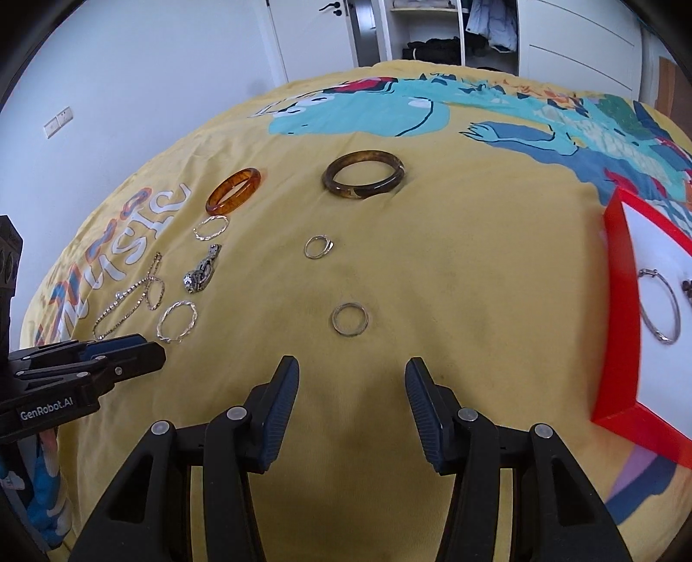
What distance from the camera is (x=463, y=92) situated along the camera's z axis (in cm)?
42.0

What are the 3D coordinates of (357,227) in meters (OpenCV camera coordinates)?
(0.003, -0.050, 0.194)

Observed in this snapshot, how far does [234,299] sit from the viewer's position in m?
0.174

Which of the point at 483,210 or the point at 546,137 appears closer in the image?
the point at 483,210

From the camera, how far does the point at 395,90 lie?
1.450 ft

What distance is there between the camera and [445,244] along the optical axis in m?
0.169

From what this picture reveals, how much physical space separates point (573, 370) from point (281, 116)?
1.855 ft

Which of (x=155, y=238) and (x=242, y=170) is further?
(x=242, y=170)

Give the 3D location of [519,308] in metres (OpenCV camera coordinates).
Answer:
(0.096, 0.007, 0.132)

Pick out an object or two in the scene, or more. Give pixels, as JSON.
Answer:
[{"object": "open wardrobe", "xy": [437, 43]}, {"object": "white wall", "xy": [151, 87]}, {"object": "silver ring", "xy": [350, 319]}, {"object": "silver bangle", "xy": [659, 309]}, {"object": "red-framed white tray", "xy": [618, 302]}]

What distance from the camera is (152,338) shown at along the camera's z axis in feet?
0.537

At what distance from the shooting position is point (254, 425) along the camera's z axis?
7.3cm

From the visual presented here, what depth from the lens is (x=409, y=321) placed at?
0.142 metres

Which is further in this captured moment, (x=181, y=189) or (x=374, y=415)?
(x=181, y=189)

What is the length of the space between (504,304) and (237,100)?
2197 mm

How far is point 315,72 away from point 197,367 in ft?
6.985

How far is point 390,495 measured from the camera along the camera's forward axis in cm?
9.2

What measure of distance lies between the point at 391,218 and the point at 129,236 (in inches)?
13.32
